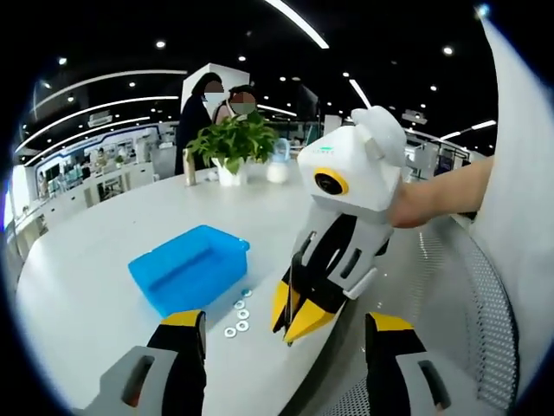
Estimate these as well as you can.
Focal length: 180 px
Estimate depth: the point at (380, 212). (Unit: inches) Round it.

5 inches.

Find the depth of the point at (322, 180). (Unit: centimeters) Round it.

13 centimeters.

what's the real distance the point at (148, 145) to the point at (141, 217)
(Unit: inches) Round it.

111 inches.

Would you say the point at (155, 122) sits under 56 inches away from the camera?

No.

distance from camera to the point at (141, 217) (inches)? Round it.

18 inches.

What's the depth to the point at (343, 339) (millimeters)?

187 millimeters.

